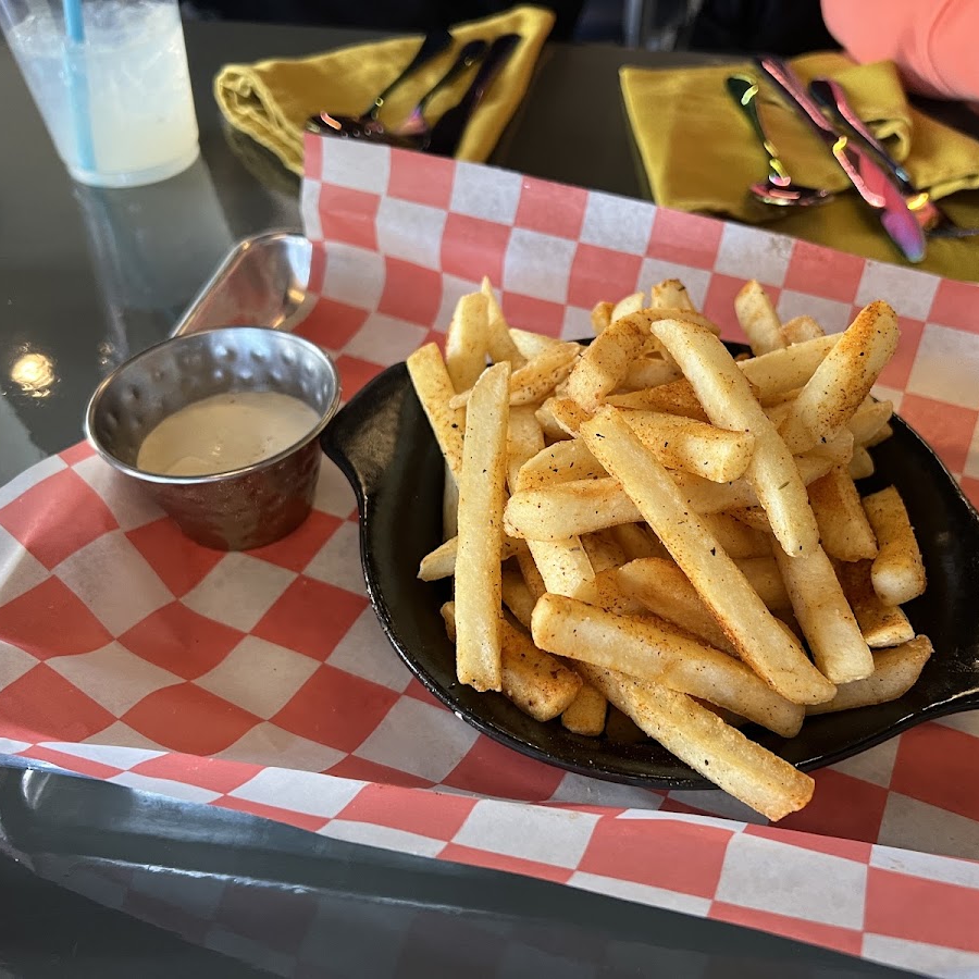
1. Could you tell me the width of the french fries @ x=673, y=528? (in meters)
about 0.153 meters
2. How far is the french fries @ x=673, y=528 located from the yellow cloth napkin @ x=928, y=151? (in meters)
about 0.321 meters
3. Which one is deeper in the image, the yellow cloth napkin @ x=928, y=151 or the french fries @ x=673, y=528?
the yellow cloth napkin
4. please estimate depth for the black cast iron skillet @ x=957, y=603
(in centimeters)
about 43.0 centimeters
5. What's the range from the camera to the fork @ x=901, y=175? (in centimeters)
about 61.2 centimeters
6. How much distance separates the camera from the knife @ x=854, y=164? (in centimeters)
about 61.6 centimeters
